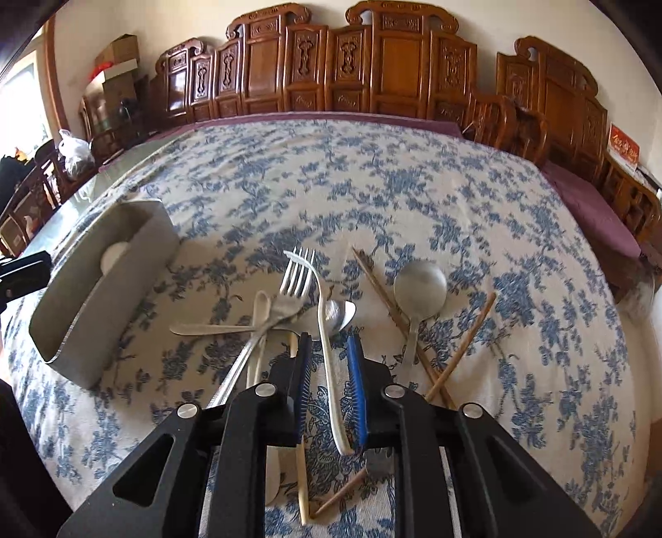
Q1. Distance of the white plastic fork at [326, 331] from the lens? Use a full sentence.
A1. The distance from the camera to the white plastic fork at [326, 331] comes out to 6.8 inches.

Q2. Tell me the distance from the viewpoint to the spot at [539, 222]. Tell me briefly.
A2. The depth of the spot at [539, 222] is 10.5 inches.

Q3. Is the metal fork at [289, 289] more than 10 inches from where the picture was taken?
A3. no

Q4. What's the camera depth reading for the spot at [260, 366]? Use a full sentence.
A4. The spot at [260, 366] appears at a camera distance of 6.5 inches.

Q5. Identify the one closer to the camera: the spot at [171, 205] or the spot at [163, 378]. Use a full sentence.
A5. Looking at the spot at [171, 205] and the spot at [163, 378], what sits nearer the lens is the spot at [163, 378].

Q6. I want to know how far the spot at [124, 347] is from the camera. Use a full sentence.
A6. From the viewpoint of this photo, the spot at [124, 347] is 6.7 inches away.

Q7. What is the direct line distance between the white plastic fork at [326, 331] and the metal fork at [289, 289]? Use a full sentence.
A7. distance from the white plastic fork at [326, 331] to the metal fork at [289, 289] is roughly 2.0 inches

